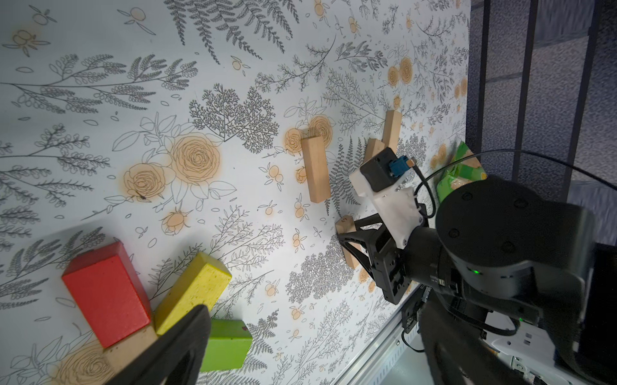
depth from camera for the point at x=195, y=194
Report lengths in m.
Roughly 0.20 metres.
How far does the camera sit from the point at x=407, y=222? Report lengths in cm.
The depth is 23 centimetres.
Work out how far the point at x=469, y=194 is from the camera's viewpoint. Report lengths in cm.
It's roughly 16 centimetres from the lens.
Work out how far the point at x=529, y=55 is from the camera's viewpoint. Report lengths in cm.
About 49 centimetres.
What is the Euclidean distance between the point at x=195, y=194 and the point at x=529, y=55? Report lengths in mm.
Looks like 736 millimetres.
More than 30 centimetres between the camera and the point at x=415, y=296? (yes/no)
Yes
